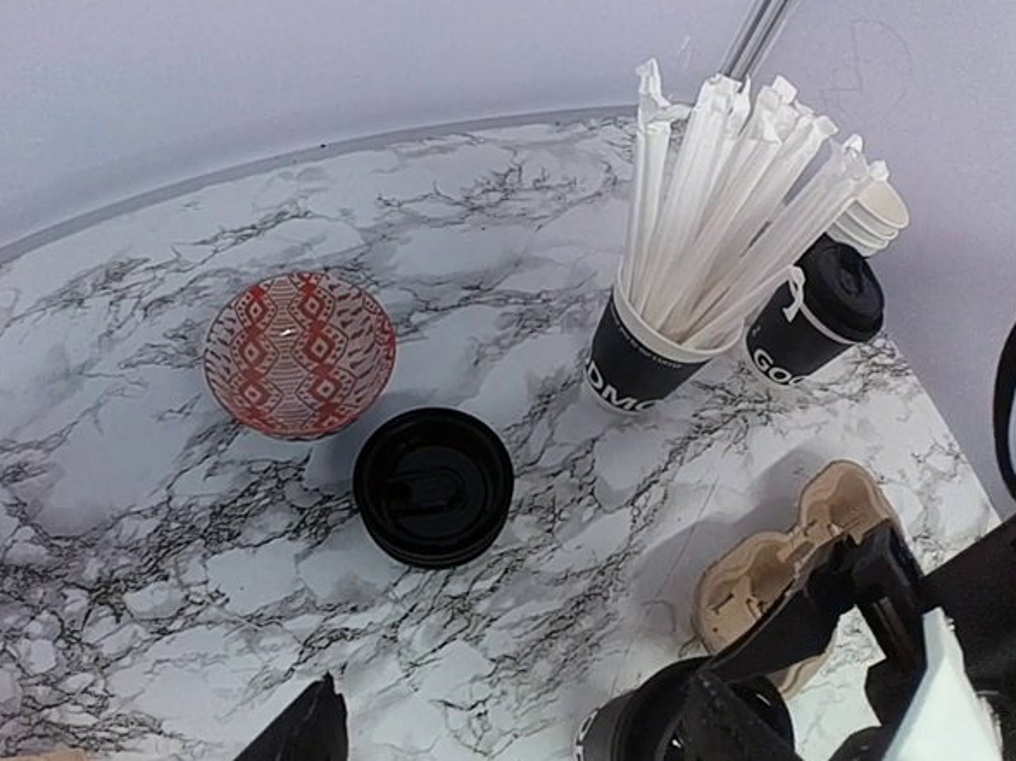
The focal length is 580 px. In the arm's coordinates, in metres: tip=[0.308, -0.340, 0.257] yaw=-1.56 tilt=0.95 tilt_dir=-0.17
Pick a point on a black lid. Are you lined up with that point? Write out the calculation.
Black lid: at (435, 470)
Where the gripper would land, going straight down: (413, 701)
Error right in the picture ≈ 0.005 m
Error up in the picture ≈ 0.135 m
Picture right, in the arm's axes = (cos(yaw), sin(yaw)) = (cos(-1.56), sin(-1.56)) = (0.011, -1.000)
Picture up, in the arm's axes = (-sin(yaw), cos(yaw)) = (1.000, 0.011)
Move = error right * picture right + error up * picture up = 0.005 * (0.011, -1.000) + 0.135 * (1.000, 0.011) = (0.135, -0.004) m
Target = tip + move = (0.308, -0.340) + (0.135, -0.004) = (0.443, -0.344) m
Distance to move = sqrt(0.135^2 + (-0.004)^2) = 0.135 m
Lined up (within 0.02 m)? 0.135 >= 0.02, so no
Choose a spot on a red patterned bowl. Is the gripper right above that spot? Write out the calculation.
Red patterned bowl: at (301, 345)
Where the gripper would land, going straight down: (413, 701)
Error right in the picture ≈ -0.092 m
Error up in the picture ≈ 0.222 m
Picture right, in the arm's axes = (cos(yaw), sin(yaw)) = (cos(-1.56), sin(-1.56)) = (0.011, -1.000)
Picture up, in the arm's axes = (-sin(yaw), cos(yaw)) = (1.000, 0.011)
Move = error right * picture right + error up * picture up = -0.092 * (0.011, -1.000) + 0.222 * (1.000, 0.011) = (0.221, 0.094) m
Target = tip + move = (0.308, -0.340) + (0.221, 0.094) = (0.529, -0.246) m
Distance to move = sqrt(0.221^2 + 0.094^2) = 0.240 m
Lined up (within 0.02 m)? 0.240 >= 0.02, so no
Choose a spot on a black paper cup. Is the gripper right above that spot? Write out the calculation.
Black paper cup: at (633, 366)
Where the gripper would land, going straight down: (413, 701)
Error right in the picture ≈ 0.122 m
Error up in the picture ≈ 0.199 m
Picture right, in the arm's axes = (cos(yaw), sin(yaw)) = (cos(-1.56), sin(-1.56)) = (0.011, -1.000)
Picture up, in the arm's axes = (-sin(yaw), cos(yaw)) = (1.000, 0.011)
Move = error right * picture right + error up * picture up = 0.122 * (0.011, -1.000) + 0.199 * (1.000, 0.011) = (0.200, -0.120) m
Target = tip + move = (0.308, -0.340) + (0.200, -0.120) = (0.508, -0.460) m
Distance to move = sqrt(0.200^2 + (-0.120)^2) = 0.233 m
Lined up (within 0.02 m)? 0.233 >= 0.02, so no
